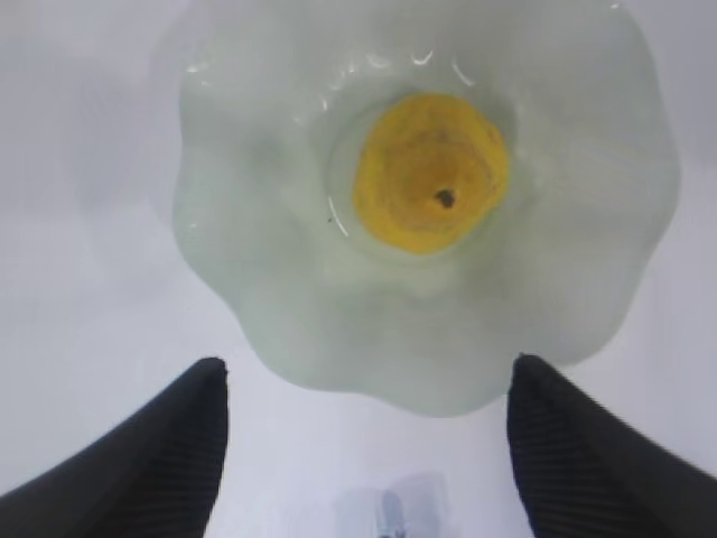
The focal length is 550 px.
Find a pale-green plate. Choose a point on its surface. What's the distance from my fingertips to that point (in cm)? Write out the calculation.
Where the fingertips would meet: pixel (369, 395), depth ≈ 12.0 cm
Pale-green plate: pixel (259, 258), depth ≈ 29.2 cm
Forward = object depth - fingertip depth = 29.2 - 12.0 = 17.2 cm
Right of the fingertips ≈ -5.5 cm
Down from the fingertips ≈ -2.8 cm
Distance = sqrt(forward^2 + right^2 + down^2) = sqrt(17.2^2 + (-5.5)^2 + (-2.8)^2) = 18.3 cm
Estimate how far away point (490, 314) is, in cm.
29.4
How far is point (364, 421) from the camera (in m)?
0.295
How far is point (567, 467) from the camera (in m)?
0.091
